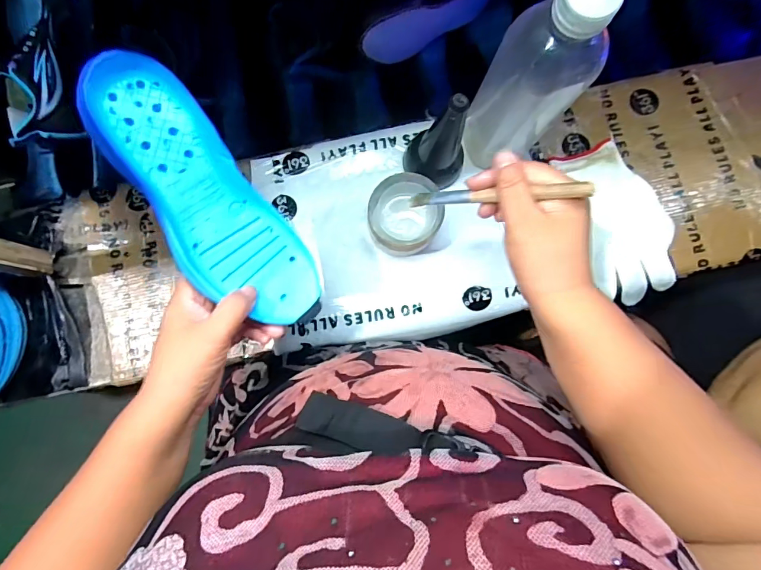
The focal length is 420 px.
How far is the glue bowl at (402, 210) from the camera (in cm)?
48.2
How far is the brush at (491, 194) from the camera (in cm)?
34.0
